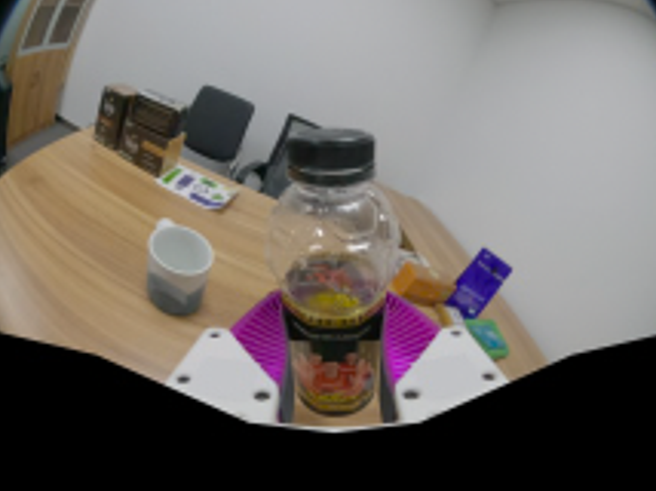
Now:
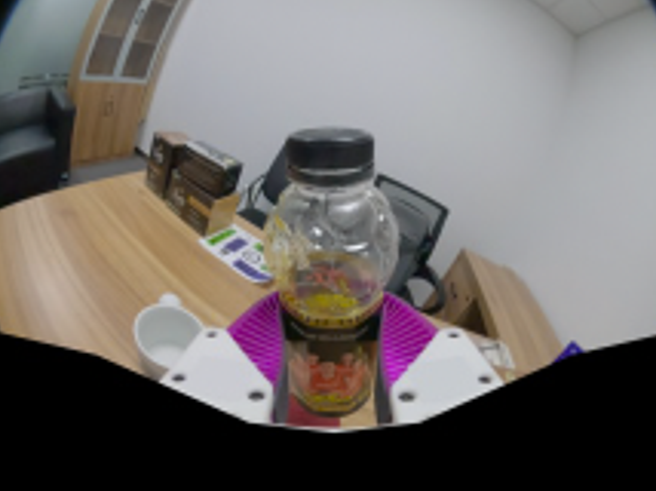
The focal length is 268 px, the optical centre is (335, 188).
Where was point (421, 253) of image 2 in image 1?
hidden
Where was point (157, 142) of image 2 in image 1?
[108, 95]
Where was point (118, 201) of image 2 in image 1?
[76, 158]
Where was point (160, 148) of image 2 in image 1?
[112, 101]
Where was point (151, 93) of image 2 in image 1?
[72, 55]
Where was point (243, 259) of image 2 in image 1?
[196, 191]
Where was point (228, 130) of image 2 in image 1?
[143, 82]
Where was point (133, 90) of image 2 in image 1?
[56, 56]
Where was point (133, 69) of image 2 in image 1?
[58, 34]
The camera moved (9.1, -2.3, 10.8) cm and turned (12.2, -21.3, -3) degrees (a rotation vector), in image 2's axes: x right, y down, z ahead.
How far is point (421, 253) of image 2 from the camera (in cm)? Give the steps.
In image 1: hidden, so can't triangulate
Depth ≈ 122.4 cm
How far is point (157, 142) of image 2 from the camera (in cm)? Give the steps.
In image 1: (108, 95)
Lens distortion: too large to triangulate
Depth ≈ 54.5 cm
